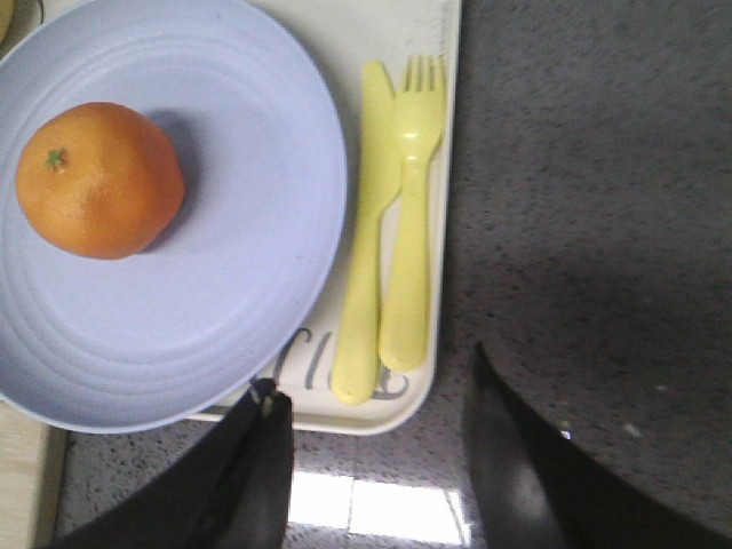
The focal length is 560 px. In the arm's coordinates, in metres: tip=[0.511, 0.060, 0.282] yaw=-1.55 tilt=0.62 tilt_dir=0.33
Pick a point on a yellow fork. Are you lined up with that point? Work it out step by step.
Yellow fork: pixel (408, 219)
Going straight down, the gripper lands at: (444, 401)
Offset right in the picture ≈ -0.011 m
Offset up in the picture ≈ 0.085 m
Picture right, in the arm's axes = (cos(yaw), sin(yaw)) = (cos(-1.55), sin(-1.55)) = (0.021, -1.000)
Picture up, in the arm's axes = (-sin(yaw), cos(yaw)) = (1.000, 0.021)
Move = offset right * picture right + offset up * picture up = -0.011 * (0.021, -1.000) + 0.085 * (1.000, 0.021) = (0.085, 0.013) m
Target = tip + move = (0.511, 0.060) + (0.085, 0.013) = (0.596, 0.073) m
Distance to move = sqrt(0.085^2 + 0.013^2) = 0.086 m
Lined up (within 0.02 m)? 0.086 >= 0.02, so no
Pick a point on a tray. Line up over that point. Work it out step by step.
Tray: pixel (446, 172)
Going straight down, the gripper lands at: (444, 401)
Offset right in the picture ≈ 0.008 m
Offset up in the picture ≈ 0.106 m
Picture right, in the arm's axes = (cos(yaw), sin(yaw)) = (cos(-1.55), sin(-1.55)) = (0.021, -1.000)
Picture up, in the arm's axes = (-sin(yaw), cos(yaw)) = (1.000, 0.021)
Move = offset right * picture right + offset up * picture up = 0.008 * (0.021, -1.000) + 0.106 * (1.000, 0.021) = (0.106, -0.006) m
Target = tip + move = (0.511, 0.060) + (0.106, -0.006) = (0.617, 0.054) m
Distance to move = sqrt(0.106^2 + (-0.006)^2) = 0.106 m
Lined up before moving (within 0.02 m)? 0.106 >= 0.02, so no
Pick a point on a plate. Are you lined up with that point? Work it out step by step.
Plate: pixel (207, 297)
Going straight down, the gripper lands at: (444, 401)
Offset right in the picture ≈ -0.118 m
Offset up in the picture ≈ 0.053 m
Picture right, in the arm's axes = (cos(yaw), sin(yaw)) = (cos(-1.55), sin(-1.55)) = (0.021, -1.000)
Picture up, in the arm's axes = (-sin(yaw), cos(yaw)) = (1.000, 0.021)
Move = offset right * picture right + offset up * picture up = -0.118 * (0.021, -1.000) + 0.053 * (1.000, 0.021) = (0.051, 0.119) m
Target = tip + move = (0.511, 0.060) + (0.051, 0.119) = (0.562, 0.179) m
Distance to move = sqrt(0.051^2 + 0.119^2) = 0.129 m
Lined up (within 0.02 m)? 0.129 >= 0.02, so no
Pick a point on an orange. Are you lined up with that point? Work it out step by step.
Orange: pixel (98, 178)
Going straight down, the gripper lands at: (444, 401)
Offset right in the picture ≈ -0.136 m
Offset up in the picture ≈ 0.096 m
Picture right, in the arm's axes = (cos(yaw), sin(yaw)) = (cos(-1.55), sin(-1.55)) = (0.021, -1.000)
Picture up, in the arm's axes = (-sin(yaw), cos(yaw)) = (1.000, 0.021)
Move = offset right * picture right + offset up * picture up = -0.136 * (0.021, -1.000) + 0.096 * (1.000, 0.021) = (0.093, 0.138) m
Target = tip + move = (0.511, 0.060) + (0.093, 0.138) = (0.604, 0.198) m
Distance to move = sqrt(0.093^2 + 0.138^2) = 0.166 m
Lined up (within 0.02 m)? 0.166 >= 0.02, so no
